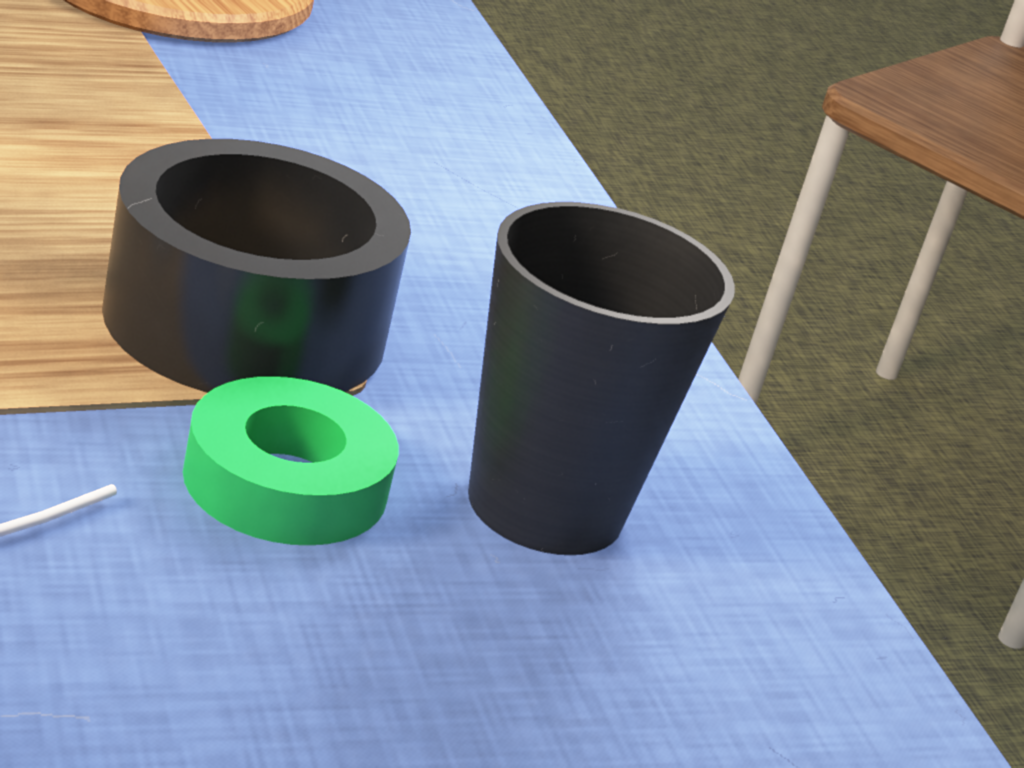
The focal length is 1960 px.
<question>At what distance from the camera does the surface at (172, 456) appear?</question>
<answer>24.5 inches.</answer>
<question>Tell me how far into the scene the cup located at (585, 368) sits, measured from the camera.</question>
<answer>22.8 inches.</answer>
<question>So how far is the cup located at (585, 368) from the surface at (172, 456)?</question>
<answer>5.5 inches.</answer>
